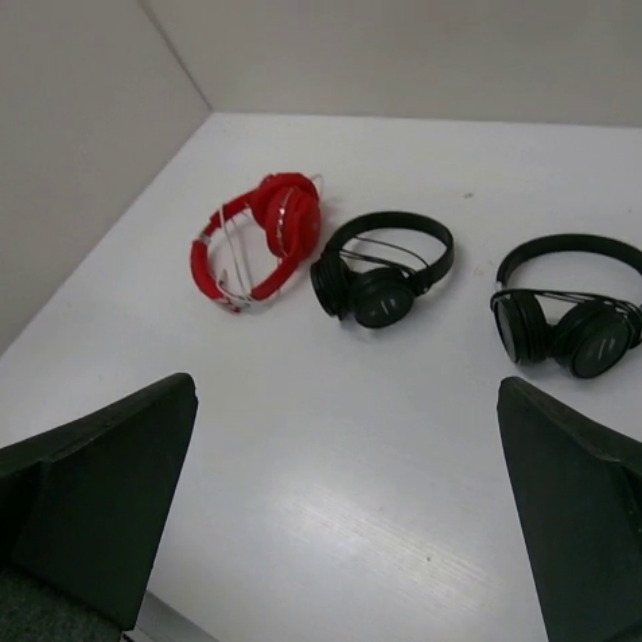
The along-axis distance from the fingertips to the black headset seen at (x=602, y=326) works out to 20 centimeters.
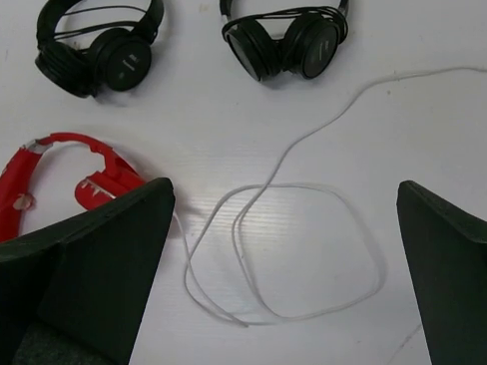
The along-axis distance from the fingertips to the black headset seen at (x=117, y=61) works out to 26 centimeters.
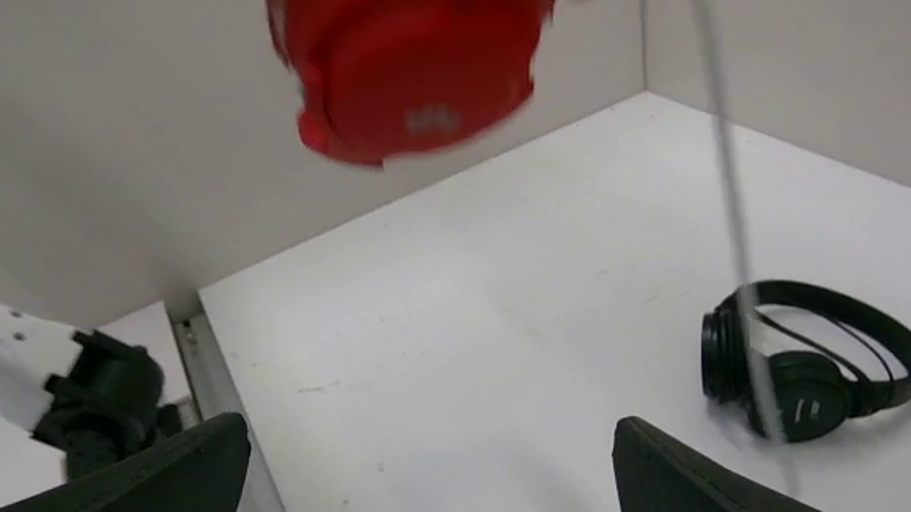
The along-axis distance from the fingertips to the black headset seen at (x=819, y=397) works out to 17 centimeters.
